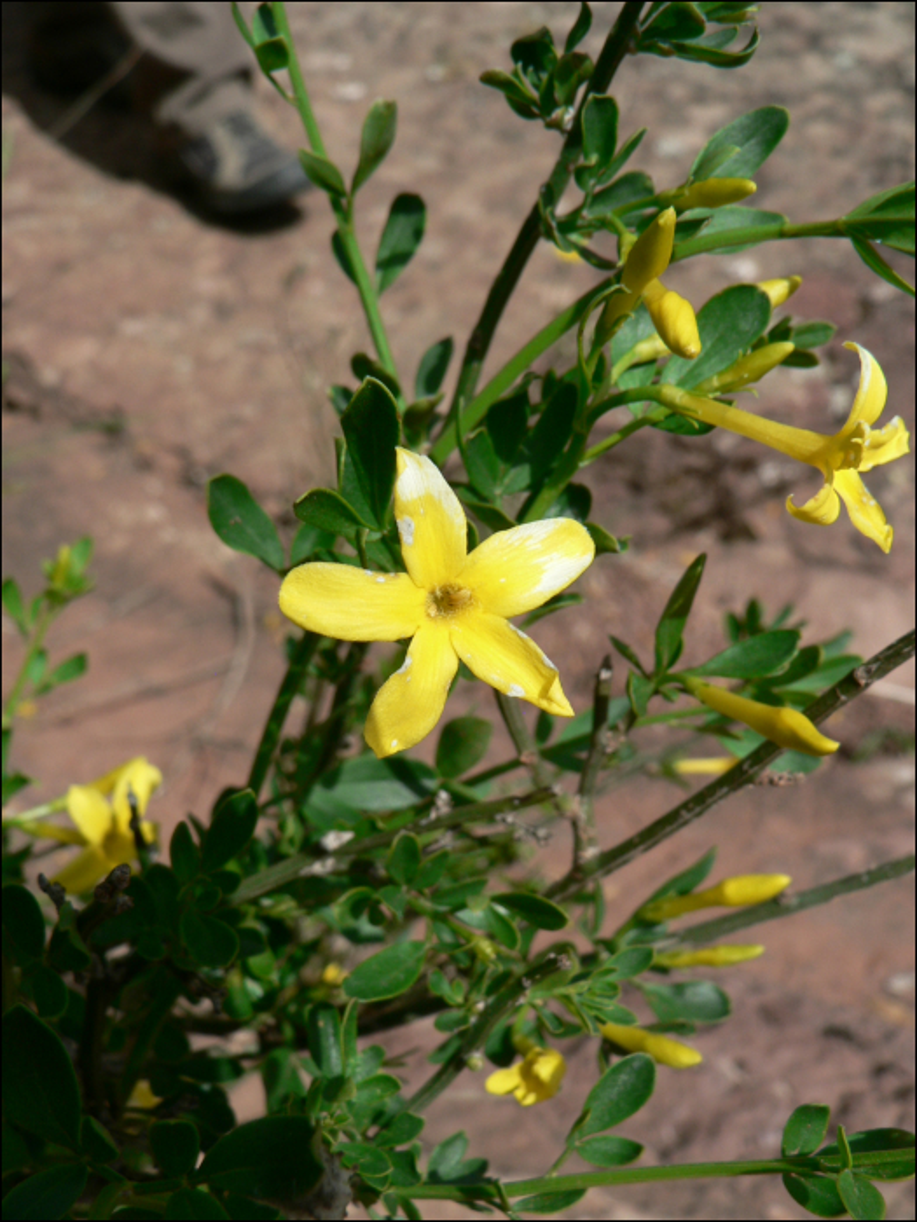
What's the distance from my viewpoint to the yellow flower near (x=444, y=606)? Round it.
Approx. 16 cm.
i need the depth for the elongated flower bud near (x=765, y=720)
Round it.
Approx. 17 cm.
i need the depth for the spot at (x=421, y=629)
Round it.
Approx. 16 cm.
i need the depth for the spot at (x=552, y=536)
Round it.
Approx. 16 cm.
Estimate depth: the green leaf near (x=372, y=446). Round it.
Approx. 15 cm.
